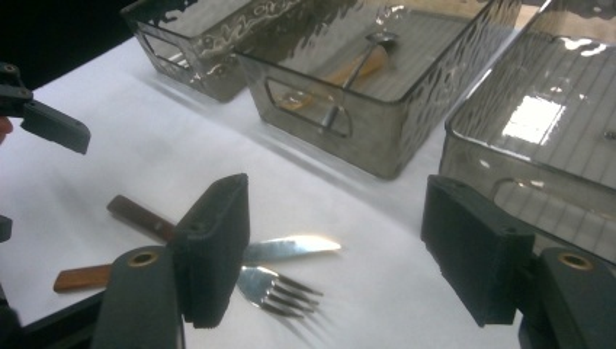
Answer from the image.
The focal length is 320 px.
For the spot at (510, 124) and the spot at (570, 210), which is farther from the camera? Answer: spot at (510, 124)
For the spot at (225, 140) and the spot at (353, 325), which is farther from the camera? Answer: spot at (225, 140)
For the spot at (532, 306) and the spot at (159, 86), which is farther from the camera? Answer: spot at (159, 86)
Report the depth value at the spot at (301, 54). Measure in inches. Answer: 13
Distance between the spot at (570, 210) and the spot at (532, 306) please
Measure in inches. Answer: 7
